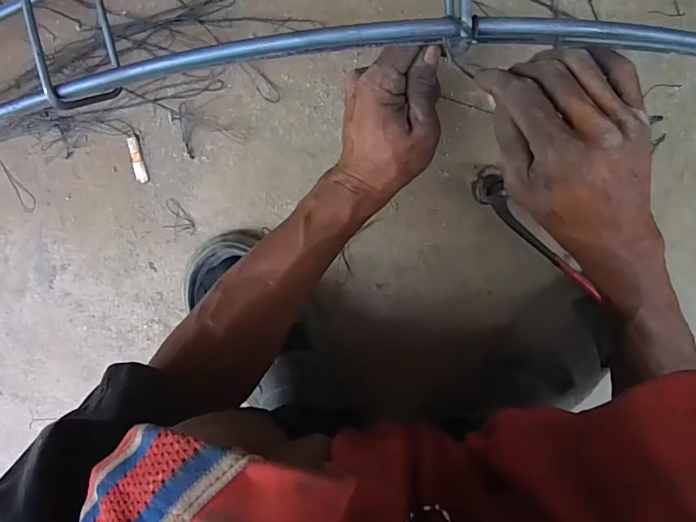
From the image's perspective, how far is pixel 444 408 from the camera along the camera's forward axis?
0.42 metres

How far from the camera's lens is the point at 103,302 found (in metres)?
0.48

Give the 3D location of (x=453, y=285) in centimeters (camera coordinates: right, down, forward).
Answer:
(9.8, 2.2, 45.7)

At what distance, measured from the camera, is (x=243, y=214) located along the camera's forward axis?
0.43 m

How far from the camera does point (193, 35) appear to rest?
36.5cm

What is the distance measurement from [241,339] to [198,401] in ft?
0.17

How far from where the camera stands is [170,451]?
10.9 cm

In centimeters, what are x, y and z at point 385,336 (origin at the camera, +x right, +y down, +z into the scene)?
(3.5, 7.0, 45.9)

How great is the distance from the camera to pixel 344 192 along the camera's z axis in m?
0.32

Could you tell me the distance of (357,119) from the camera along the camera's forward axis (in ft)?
1.00

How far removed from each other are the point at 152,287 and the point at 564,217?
387 millimetres

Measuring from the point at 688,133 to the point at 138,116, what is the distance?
495 mm

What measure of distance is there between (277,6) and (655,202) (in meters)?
0.37

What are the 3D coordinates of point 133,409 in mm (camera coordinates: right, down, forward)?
(-131, 91, 279)

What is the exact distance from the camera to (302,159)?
41.4cm

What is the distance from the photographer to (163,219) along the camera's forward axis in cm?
43.9
